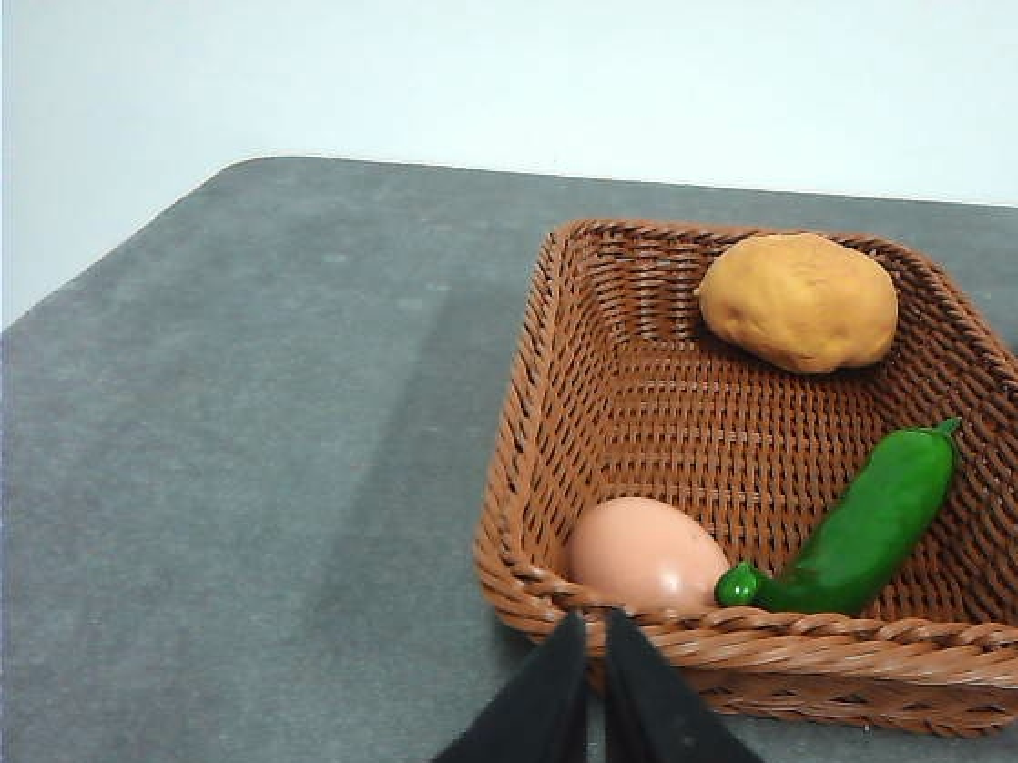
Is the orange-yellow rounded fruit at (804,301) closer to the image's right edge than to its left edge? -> Yes.
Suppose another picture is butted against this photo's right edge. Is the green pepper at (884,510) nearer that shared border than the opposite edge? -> Yes.
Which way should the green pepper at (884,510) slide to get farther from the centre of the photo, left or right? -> Right.
